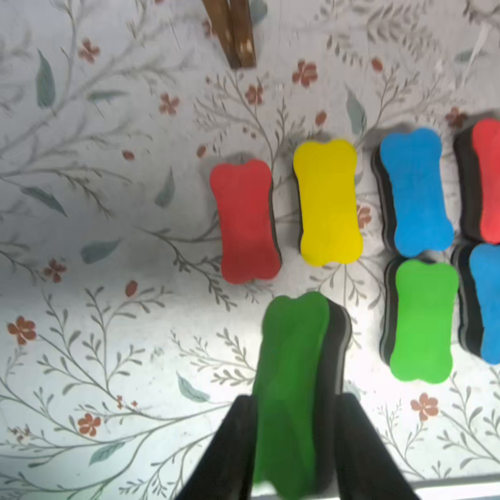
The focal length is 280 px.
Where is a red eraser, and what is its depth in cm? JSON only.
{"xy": [240, 183], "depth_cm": 16.7}
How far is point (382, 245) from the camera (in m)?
0.19
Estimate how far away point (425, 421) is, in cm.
19.6
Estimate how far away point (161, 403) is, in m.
0.20
